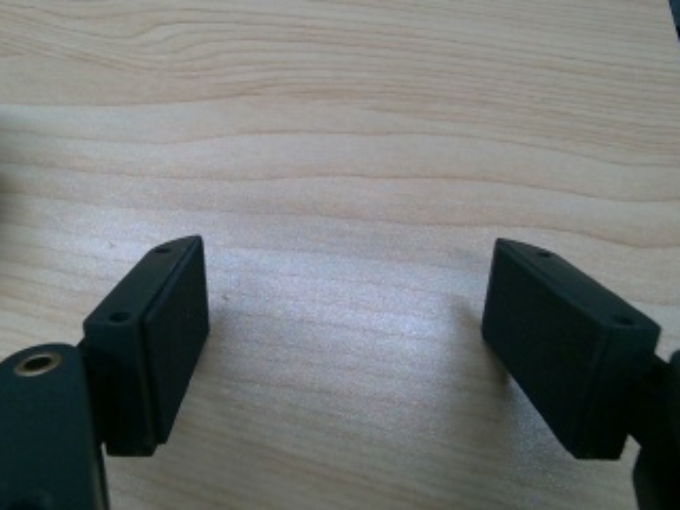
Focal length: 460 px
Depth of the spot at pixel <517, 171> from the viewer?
134mm

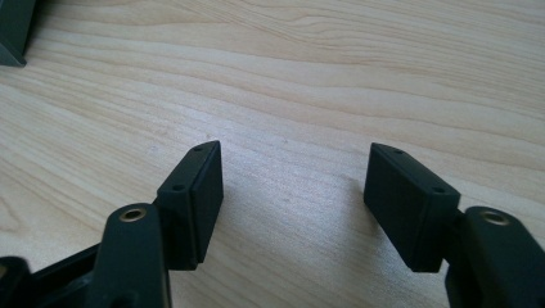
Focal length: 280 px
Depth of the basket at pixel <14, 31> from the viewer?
138mm

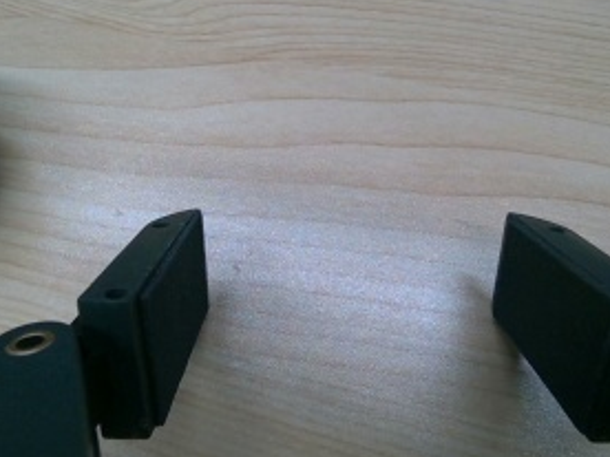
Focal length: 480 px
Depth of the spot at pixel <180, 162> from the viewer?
126mm

